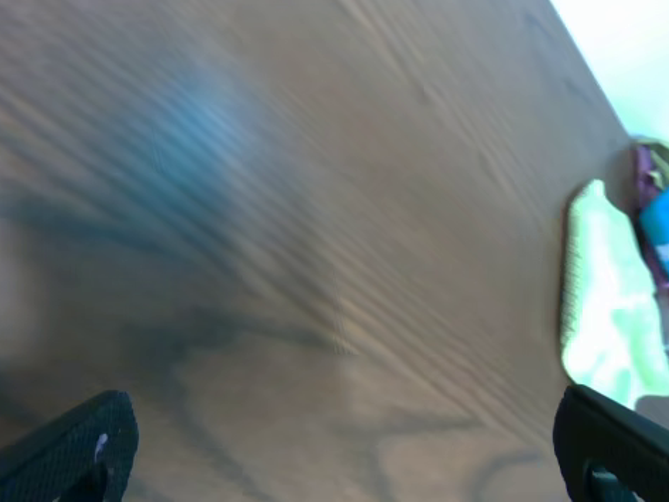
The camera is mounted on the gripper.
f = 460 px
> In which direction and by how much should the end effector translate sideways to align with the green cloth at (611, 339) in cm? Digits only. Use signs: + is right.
26.8
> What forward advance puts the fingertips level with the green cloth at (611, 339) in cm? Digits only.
29.1
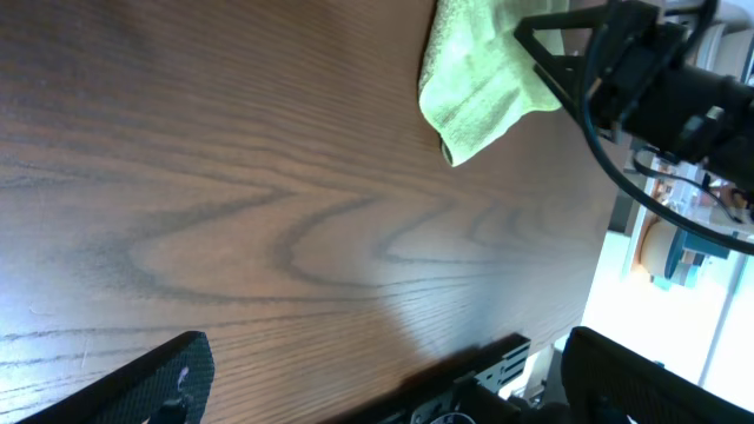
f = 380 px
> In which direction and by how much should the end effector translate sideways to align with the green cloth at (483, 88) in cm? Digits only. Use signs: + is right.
9.9
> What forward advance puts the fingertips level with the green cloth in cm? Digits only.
30.9
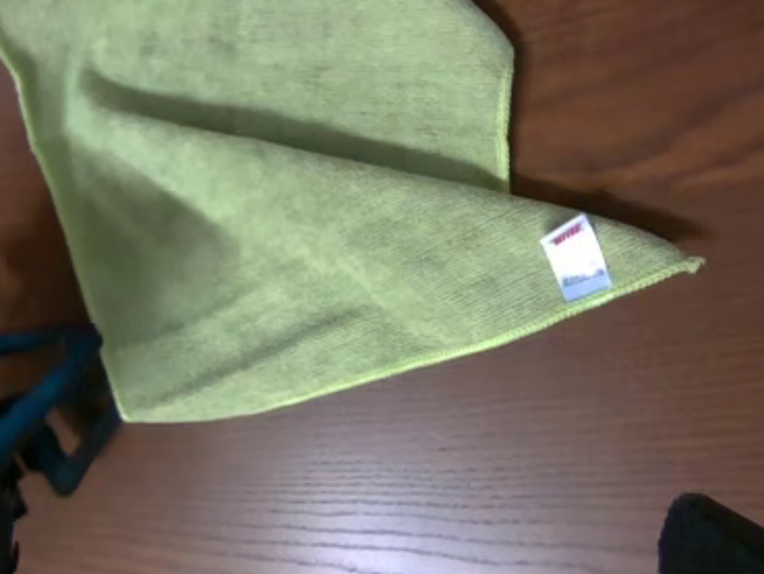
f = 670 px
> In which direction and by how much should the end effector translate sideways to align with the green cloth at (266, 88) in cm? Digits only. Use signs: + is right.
-3.7
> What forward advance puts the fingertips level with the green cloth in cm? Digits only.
30.3
